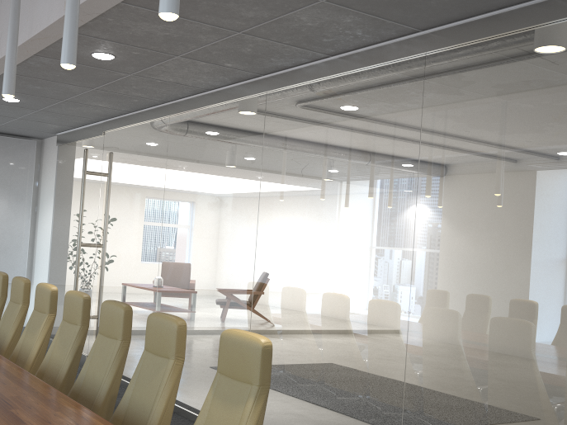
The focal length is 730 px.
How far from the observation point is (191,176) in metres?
8.07

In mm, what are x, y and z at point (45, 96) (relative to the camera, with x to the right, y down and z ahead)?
(-2867, -1396, 8683)

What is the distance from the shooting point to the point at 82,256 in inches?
414

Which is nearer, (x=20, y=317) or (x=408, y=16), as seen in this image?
(x=408, y=16)

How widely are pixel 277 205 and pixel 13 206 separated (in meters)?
7.11

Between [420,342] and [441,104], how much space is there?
1.67 meters

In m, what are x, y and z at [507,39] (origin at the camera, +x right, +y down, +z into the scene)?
(1.42, -1.11, 4.83)

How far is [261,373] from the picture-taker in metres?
3.80

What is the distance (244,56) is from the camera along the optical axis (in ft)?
20.8

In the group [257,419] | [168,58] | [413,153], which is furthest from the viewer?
[168,58]

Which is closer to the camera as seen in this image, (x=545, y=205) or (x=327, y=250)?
(x=545, y=205)

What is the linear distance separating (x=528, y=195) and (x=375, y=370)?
1.76 meters

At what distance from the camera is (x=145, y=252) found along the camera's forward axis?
8844mm

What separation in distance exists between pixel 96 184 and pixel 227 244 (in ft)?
12.2

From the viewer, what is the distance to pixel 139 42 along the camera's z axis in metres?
6.06

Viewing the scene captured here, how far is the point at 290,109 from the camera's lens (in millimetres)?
6665

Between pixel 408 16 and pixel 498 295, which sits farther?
pixel 408 16

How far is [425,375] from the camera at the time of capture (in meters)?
5.12

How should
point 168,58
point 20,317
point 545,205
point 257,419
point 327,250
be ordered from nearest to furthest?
point 257,419 < point 545,205 < point 327,250 < point 168,58 < point 20,317

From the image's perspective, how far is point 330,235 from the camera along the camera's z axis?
19.9 feet

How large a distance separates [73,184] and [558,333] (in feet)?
27.5

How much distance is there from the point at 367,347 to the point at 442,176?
1.42 metres

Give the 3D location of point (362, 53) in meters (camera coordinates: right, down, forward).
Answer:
(0.62, -1.26, 5.90)
